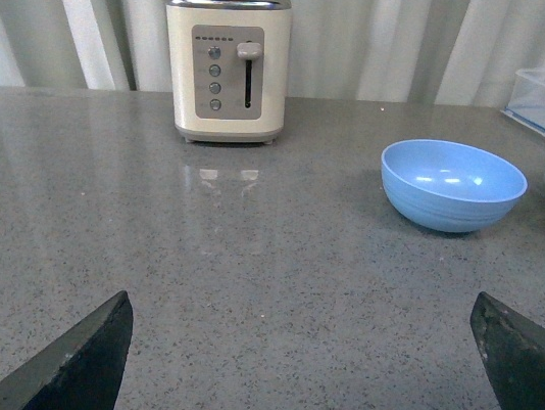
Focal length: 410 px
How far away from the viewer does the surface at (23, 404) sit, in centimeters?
It's roughly 6.1 cm from the lens.

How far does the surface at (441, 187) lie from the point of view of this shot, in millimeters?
Estimated at 474 mm.

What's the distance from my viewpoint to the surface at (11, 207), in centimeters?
I'd estimate 42.3 cm.

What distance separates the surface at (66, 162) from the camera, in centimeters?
It's roughly 52.1 cm from the lens.

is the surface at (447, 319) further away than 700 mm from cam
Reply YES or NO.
NO.

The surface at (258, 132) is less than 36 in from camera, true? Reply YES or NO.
YES.

